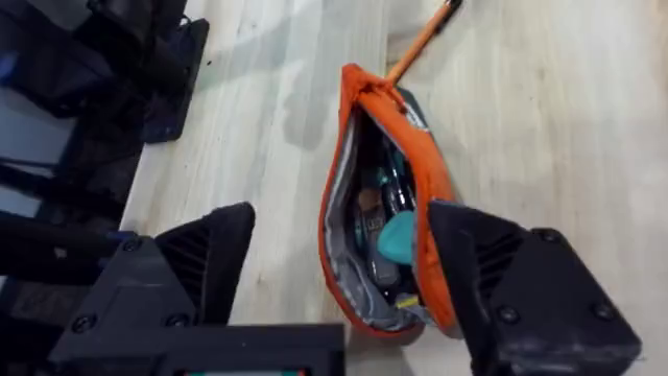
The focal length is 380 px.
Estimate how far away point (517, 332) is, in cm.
10.3
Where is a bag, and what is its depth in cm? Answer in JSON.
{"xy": [388, 172], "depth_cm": 32.8}
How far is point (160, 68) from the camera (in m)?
0.501
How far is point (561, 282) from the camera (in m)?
0.117
